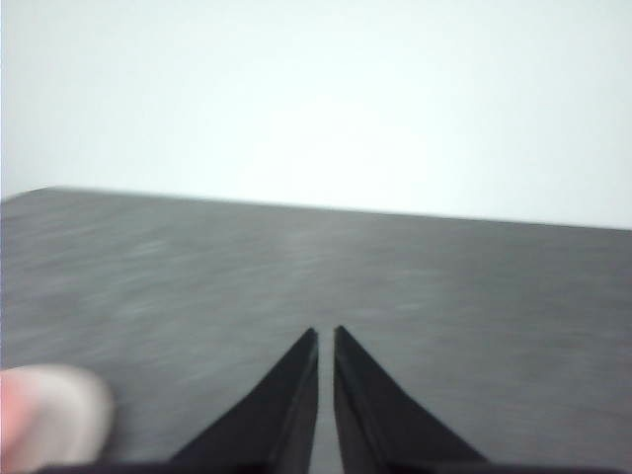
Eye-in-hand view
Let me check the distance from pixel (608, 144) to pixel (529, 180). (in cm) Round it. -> 11 centimetres
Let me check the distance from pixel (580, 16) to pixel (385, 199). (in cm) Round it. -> 37 centimetres
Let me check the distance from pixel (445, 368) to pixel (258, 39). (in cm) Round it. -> 57 centimetres
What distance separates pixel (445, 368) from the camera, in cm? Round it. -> 43 centimetres
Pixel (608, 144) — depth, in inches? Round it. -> 25 inches
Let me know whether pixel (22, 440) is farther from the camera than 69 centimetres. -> no
